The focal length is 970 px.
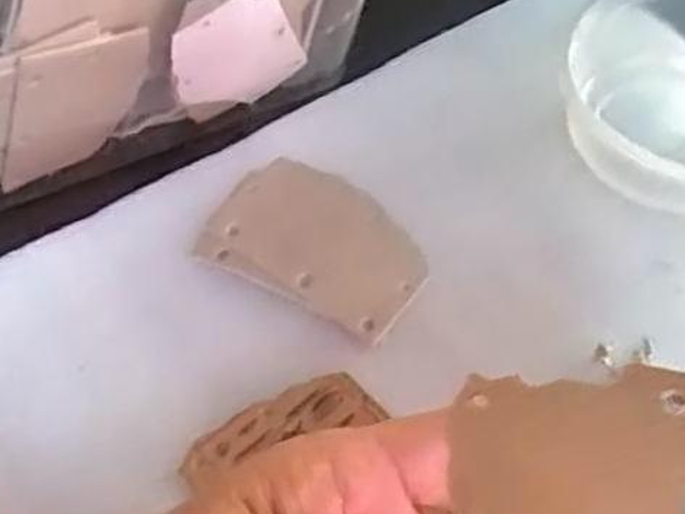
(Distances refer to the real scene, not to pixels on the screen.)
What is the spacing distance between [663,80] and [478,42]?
8.7cm

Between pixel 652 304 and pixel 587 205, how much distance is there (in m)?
0.052

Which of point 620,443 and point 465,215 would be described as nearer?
point 620,443

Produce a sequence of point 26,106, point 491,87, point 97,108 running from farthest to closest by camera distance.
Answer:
point 491,87
point 97,108
point 26,106

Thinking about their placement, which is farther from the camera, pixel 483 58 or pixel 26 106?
pixel 483 58

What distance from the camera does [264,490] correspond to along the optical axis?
22.7 cm

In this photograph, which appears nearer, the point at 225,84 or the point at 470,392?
the point at 470,392

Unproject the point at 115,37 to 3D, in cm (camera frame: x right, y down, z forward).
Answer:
(-8.3, -8.1, 35.1)

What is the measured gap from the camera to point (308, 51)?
0.435 m

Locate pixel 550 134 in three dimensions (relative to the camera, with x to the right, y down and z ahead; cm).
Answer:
(9.3, -5.5, 43.2)

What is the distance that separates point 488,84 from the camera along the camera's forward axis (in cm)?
44.4

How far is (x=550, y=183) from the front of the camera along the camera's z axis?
1.375ft

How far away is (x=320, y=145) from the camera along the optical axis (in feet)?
1.379

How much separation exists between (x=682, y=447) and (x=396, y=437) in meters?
0.067

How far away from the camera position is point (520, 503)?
0.235 meters

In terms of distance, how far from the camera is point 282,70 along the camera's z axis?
0.429 metres

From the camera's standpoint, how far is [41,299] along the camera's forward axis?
0.373 meters

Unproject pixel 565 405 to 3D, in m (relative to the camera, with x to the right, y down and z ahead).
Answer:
(0.051, 0.034, 0.222)

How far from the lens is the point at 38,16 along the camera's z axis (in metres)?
0.328

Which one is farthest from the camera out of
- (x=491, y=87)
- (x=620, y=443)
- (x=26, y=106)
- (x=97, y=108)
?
(x=491, y=87)

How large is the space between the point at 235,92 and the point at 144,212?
73 millimetres

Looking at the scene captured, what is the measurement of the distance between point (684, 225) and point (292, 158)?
168 mm

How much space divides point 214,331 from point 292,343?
0.102 feet
